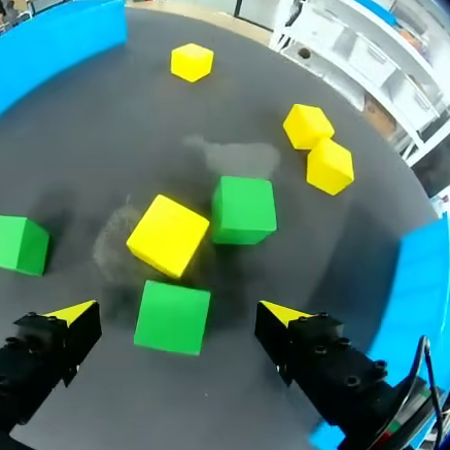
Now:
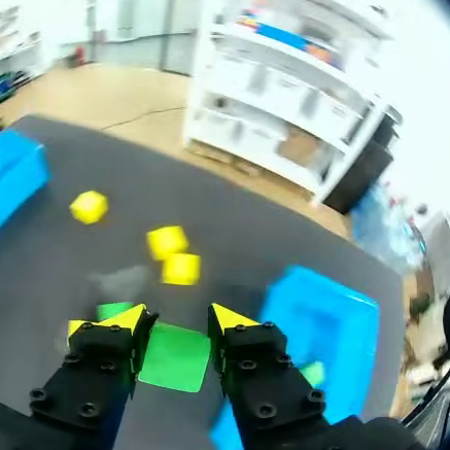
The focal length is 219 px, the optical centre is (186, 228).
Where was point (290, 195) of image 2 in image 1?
hidden
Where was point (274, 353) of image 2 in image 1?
on the gripper
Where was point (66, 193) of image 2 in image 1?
[151, 52]
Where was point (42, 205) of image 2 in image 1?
[113, 61]
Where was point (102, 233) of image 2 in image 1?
[206, 95]
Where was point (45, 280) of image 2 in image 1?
[96, 139]
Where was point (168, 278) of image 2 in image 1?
[314, 170]
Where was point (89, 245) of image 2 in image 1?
[183, 103]
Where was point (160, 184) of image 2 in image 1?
[280, 73]
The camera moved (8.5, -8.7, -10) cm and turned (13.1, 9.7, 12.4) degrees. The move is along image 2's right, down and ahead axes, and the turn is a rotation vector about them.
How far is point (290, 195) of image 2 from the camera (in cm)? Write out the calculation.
In image 1: hidden, so can't triangulate
Depth ~ 144.0 cm
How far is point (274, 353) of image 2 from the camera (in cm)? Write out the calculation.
In image 1: it moves with the camera, so can't triangulate
Depth ~ 7.0 cm
